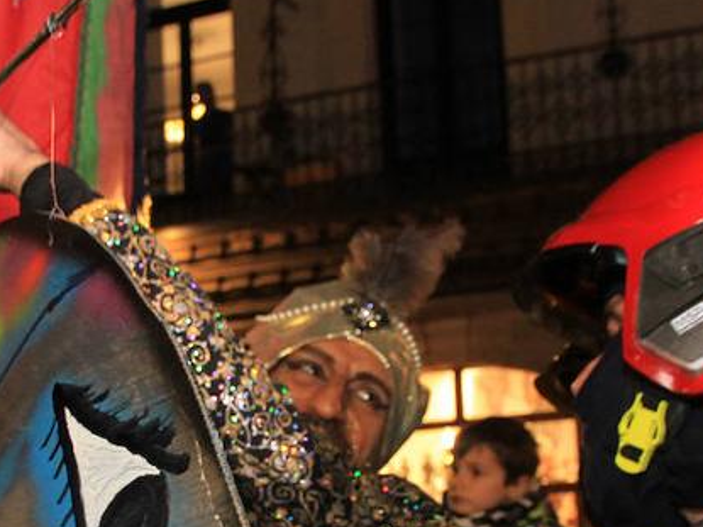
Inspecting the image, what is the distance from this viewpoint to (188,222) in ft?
42.7

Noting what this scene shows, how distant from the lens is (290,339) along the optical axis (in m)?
2.73

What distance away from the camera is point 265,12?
13.6 m

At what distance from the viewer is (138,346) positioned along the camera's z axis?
6.28ft

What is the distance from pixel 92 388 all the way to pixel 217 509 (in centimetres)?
25

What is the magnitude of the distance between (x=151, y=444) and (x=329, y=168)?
436 inches

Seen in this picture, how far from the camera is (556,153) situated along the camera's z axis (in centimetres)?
1226

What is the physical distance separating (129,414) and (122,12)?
171 centimetres

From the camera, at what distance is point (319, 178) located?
12841 millimetres

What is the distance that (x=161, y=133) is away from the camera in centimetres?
1417

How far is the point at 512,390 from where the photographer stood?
12.2 metres

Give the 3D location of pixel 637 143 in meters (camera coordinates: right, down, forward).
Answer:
(2.18, -0.90, 11.97)

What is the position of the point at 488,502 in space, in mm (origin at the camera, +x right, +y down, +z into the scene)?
(429, 749, 4756)

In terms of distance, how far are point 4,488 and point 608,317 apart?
801 millimetres

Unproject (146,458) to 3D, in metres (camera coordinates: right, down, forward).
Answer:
(-0.25, 0.24, 1.83)

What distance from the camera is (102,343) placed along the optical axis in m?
1.93

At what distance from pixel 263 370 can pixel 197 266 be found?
11069mm

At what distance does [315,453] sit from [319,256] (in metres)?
10.7
